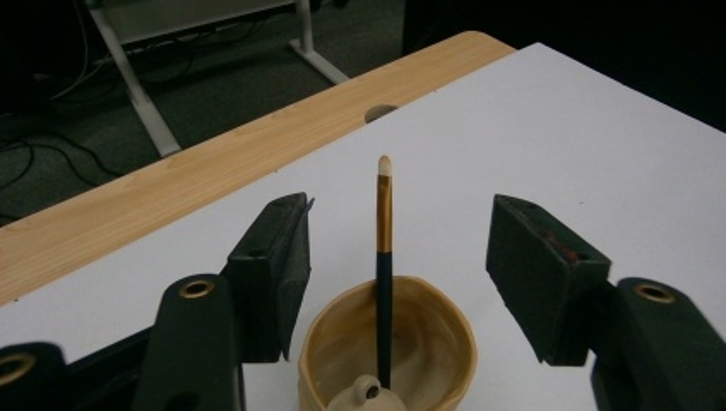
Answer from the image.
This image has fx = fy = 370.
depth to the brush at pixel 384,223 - 167 mm
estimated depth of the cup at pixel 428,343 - 209 mm
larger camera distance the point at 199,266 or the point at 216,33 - the point at 216,33
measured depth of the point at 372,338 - 230 mm
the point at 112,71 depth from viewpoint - 1631 mm
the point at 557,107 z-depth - 399 mm
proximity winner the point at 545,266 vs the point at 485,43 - the point at 545,266
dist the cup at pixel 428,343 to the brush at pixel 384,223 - 86 mm
